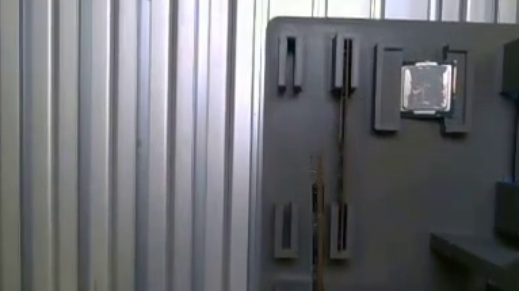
Operator: To get the small square chip at x=428, y=88 centred in the shot as soon as possible, should the camera turn right or left?
Robot: right
Operator: Does the small square chip at x=428, y=88 appear somewhere other than right of the photo's centre?
Robot: no
